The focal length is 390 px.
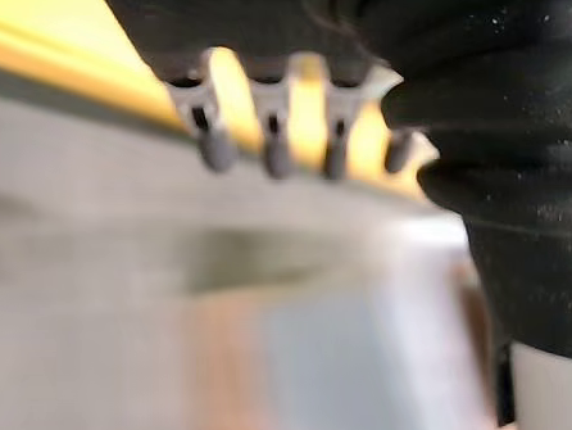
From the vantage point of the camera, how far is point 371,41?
2.68 inches

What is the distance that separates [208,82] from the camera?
0.145 meters

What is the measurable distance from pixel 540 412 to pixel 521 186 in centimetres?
4.0

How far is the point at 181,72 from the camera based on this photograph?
128 millimetres

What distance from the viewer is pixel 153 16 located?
0.314 feet

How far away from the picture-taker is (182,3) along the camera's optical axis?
0.091 meters

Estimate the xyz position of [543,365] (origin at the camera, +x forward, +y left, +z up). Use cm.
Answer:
(6.2, -4.3, -2.5)

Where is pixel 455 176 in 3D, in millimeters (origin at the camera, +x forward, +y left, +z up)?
(64, -28, 6)

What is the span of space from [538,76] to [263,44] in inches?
2.83

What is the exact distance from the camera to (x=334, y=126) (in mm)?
158

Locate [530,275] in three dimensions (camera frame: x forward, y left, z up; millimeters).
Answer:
(60, -38, -9)

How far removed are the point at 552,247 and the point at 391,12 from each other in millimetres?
41

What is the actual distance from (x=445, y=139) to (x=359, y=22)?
2.4 cm

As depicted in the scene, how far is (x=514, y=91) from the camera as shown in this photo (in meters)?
0.049

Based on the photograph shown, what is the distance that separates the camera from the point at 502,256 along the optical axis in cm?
6.2

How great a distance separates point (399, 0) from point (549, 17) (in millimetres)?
20

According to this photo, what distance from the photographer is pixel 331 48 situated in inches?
4.04

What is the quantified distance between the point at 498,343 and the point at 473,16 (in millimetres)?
54
